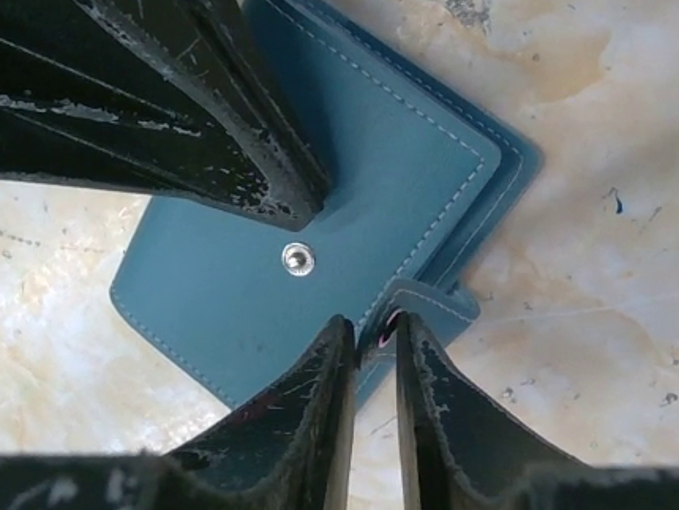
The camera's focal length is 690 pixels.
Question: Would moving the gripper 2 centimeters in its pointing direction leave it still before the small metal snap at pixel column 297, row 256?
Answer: yes

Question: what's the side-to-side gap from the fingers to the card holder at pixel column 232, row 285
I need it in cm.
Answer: The lateral move that lines the hand up with the card holder at pixel column 232, row 285 is 4.1 centimeters left.

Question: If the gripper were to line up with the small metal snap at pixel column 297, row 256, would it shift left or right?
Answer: In this image, the small metal snap at pixel column 297, row 256 sits on the gripper's left.

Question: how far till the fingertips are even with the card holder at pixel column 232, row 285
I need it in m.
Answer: Moving straight along its axis, the tool tip reaches the level of the card holder at pixel column 232, row 285 after 0.031 meters.

